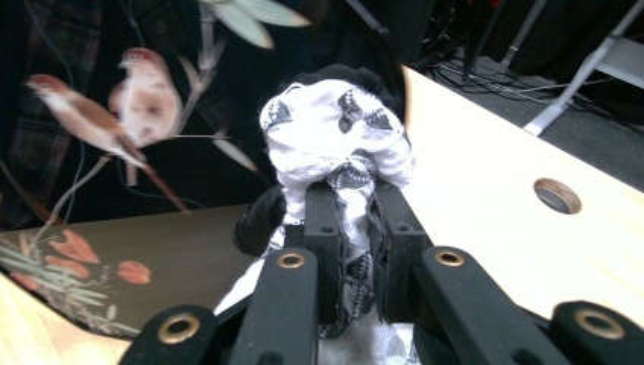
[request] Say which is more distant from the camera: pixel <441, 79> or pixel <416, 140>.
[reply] pixel <441, 79>
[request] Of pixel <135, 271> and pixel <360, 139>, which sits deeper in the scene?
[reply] pixel <135, 271>
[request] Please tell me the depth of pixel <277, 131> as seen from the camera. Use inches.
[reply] 3.5
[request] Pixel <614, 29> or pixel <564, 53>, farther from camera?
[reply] pixel <564, 53>
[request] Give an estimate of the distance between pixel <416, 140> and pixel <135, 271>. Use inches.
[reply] 12.0
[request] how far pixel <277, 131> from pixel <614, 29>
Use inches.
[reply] 73.6
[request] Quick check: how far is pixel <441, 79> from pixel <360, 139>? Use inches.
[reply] 70.6
